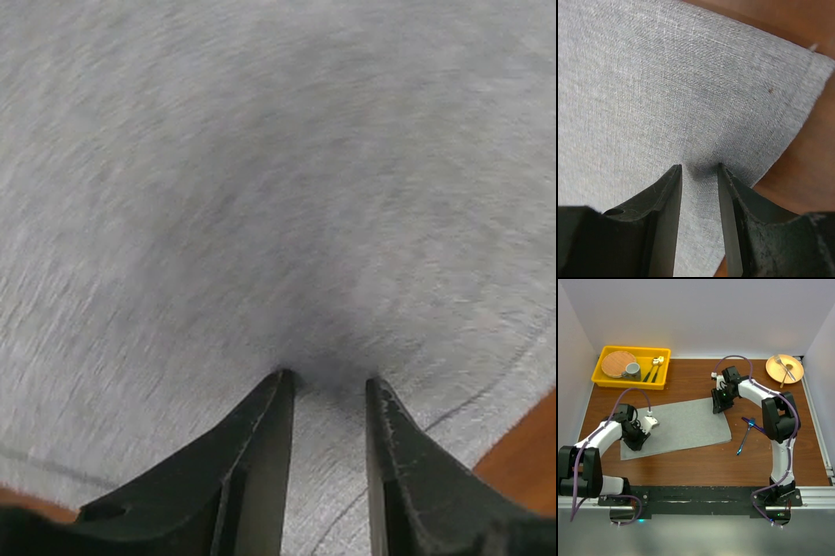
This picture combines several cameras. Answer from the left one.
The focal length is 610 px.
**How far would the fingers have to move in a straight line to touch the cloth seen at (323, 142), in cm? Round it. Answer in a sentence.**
The gap from the gripper tips to the cloth seen at (323, 142) is around 6cm.

